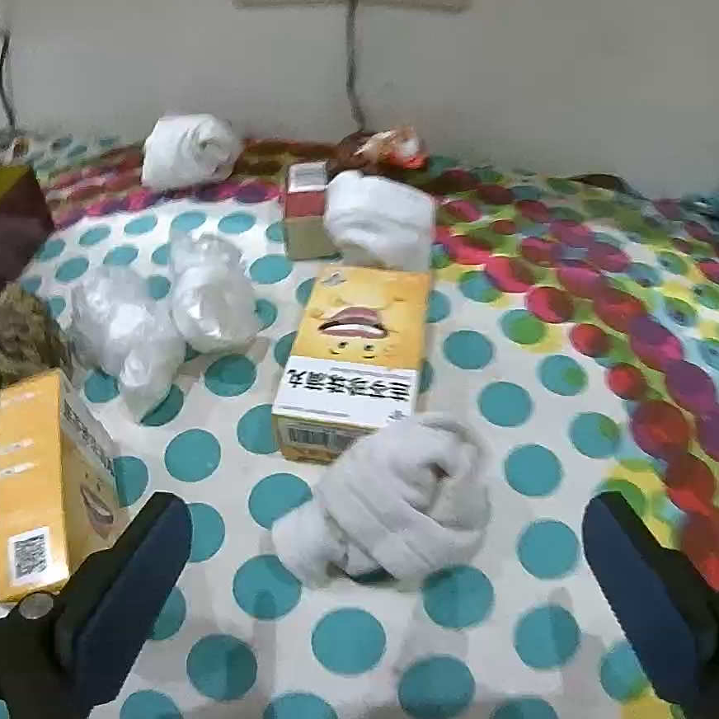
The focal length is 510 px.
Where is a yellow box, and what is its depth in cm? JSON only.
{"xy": [350, 378], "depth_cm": 18.6}
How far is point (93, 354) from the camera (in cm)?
20.8
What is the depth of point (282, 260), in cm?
27.6
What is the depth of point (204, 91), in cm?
35.8
